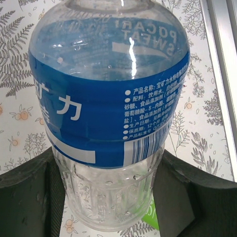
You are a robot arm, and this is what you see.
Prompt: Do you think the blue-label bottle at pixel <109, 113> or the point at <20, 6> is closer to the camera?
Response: blue-label bottle at pixel <109, 113>

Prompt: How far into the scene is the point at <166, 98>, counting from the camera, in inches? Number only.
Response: 2.8

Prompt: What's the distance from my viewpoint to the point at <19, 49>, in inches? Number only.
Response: 11.7

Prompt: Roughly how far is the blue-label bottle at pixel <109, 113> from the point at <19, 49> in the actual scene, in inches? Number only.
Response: 11.7

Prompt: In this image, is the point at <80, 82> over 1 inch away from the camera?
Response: yes

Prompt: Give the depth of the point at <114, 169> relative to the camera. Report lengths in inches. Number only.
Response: 3.3

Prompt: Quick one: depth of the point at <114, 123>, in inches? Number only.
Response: 2.7

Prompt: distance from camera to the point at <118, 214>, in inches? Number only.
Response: 4.5

